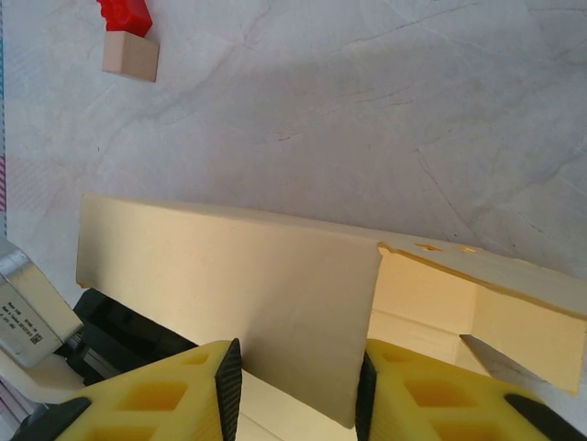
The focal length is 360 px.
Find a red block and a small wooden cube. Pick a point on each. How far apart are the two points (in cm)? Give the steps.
Red block: pixel (129, 16), depth ≈ 27.8 cm
Small wooden cube: pixel (131, 55), depth ≈ 27.1 cm
Offset in the image plane ≈ 3.4 cm
Depth offset = 27.8 - 27.1 = 0.7 cm
Distance = √(offset in the image plane² + depth offset²) = √(3.4² + 0.7²) = 3.5 cm
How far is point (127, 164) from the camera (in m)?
0.32
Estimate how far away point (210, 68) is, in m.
0.25
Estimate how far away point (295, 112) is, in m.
0.21
